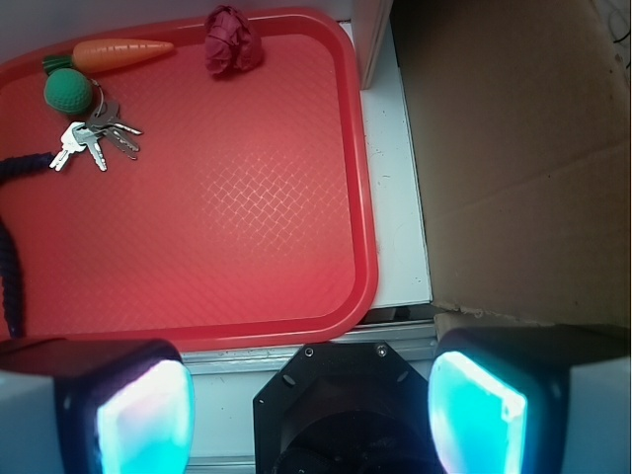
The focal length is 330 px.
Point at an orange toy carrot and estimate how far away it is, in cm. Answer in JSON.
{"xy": [118, 52], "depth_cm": 29.0}
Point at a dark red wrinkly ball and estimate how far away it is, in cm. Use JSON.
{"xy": [231, 41], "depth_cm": 27.4}
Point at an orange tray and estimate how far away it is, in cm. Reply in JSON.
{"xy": [248, 198], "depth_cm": 29.2}
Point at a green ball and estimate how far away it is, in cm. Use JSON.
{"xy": [68, 91], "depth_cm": 28.2}
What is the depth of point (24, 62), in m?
0.296
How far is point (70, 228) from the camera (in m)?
0.289
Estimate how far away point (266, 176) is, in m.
0.293
